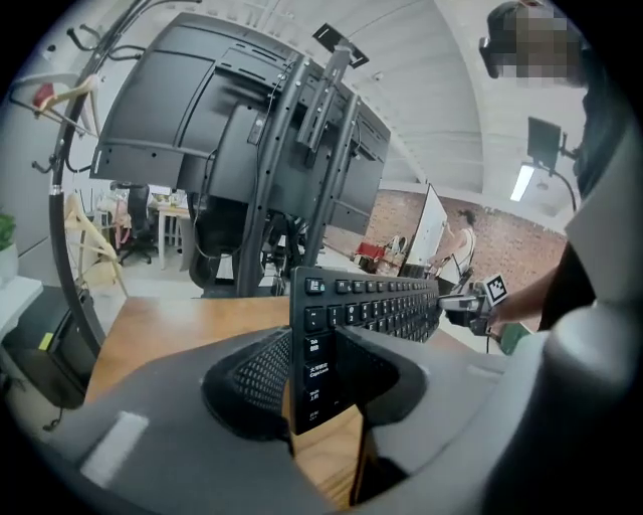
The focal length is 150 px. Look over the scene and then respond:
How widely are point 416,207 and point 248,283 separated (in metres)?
4.22

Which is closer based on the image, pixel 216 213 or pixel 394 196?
pixel 216 213

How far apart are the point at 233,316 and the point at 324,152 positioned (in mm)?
605

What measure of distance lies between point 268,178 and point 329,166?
207 mm

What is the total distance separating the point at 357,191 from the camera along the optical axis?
0.69 m

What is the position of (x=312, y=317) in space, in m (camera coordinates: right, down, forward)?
(-0.004, 0.041, 0.098)

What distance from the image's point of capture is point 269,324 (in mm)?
350

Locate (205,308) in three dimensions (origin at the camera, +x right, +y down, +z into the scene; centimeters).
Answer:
(-28.5, 13.2, 32.1)

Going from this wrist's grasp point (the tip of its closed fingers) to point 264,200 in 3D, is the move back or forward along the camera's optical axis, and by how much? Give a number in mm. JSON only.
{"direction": "forward", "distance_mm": 245}

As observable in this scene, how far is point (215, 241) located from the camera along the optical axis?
2.600ft

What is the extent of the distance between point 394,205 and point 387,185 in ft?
2.21

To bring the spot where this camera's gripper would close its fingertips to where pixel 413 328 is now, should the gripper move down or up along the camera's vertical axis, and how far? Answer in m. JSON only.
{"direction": "down", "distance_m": 0.036}

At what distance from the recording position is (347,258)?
15.534 feet

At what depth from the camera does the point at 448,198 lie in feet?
9.44

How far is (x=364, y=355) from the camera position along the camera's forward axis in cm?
7.1

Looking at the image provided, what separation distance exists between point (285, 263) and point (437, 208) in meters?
1.94

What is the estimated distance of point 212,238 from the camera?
0.78m

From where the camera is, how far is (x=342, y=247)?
494.2cm

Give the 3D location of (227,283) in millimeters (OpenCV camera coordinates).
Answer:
(-564, 167, 854)

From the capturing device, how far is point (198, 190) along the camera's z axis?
0.33 metres

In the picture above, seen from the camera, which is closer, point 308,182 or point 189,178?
point 189,178

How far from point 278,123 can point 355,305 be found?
0.43m

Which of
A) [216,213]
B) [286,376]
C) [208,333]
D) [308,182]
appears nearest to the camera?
[286,376]

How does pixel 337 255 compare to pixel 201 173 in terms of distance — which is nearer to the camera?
pixel 201 173

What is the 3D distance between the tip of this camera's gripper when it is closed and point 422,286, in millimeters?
175

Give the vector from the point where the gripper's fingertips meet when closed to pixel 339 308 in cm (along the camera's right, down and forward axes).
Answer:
(0.7, -1.5, -0.2)

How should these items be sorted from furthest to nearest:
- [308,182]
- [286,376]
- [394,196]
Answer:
[394,196] > [308,182] > [286,376]
